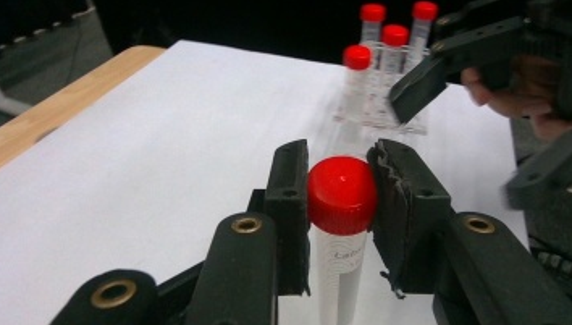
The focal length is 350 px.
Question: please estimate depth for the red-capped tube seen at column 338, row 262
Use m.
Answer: roughly 0.111m

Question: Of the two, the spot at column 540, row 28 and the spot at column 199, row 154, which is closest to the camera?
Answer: the spot at column 540, row 28

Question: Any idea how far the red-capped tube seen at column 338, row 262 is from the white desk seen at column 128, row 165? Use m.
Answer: roughly 0.315m

